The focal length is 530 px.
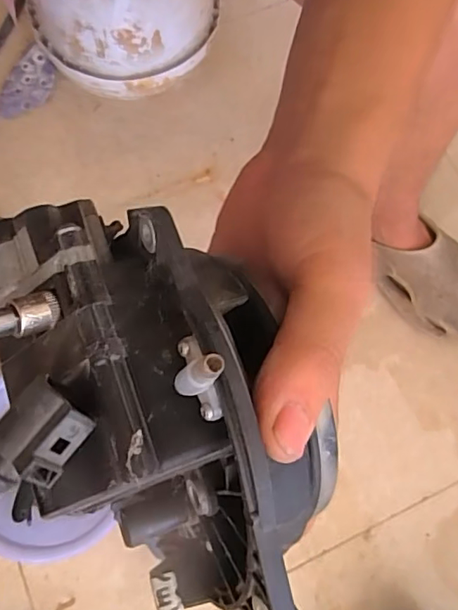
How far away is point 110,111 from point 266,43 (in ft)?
0.914

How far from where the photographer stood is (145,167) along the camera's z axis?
0.819 meters

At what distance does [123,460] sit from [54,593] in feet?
2.081

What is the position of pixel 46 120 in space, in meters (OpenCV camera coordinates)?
(-0.291, -0.295, 0.826)

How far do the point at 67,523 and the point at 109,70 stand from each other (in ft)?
2.043

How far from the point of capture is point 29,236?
0.166 meters

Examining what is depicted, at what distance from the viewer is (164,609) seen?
0.186 metres

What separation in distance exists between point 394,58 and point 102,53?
0.643 metres

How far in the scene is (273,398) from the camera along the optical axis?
0.147 m

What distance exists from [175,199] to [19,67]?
342 millimetres

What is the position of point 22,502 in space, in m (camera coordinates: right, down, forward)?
(-0.232, 0.220, 0.599)

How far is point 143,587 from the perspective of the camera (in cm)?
68.1

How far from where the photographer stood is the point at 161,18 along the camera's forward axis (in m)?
0.722

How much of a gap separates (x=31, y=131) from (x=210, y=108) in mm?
289

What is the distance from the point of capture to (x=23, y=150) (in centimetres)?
80.0

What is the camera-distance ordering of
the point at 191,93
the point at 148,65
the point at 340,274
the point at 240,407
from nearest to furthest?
the point at 240,407 < the point at 340,274 < the point at 148,65 < the point at 191,93

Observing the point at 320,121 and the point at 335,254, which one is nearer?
the point at 335,254

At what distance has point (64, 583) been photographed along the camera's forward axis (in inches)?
26.31

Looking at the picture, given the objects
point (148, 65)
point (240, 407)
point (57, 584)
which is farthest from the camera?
point (148, 65)

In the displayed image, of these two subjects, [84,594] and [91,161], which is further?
[91,161]

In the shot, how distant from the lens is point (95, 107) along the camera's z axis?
83.6 centimetres

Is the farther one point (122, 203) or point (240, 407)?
point (122, 203)

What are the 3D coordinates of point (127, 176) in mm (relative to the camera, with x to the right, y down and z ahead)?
(-157, -199, 808)
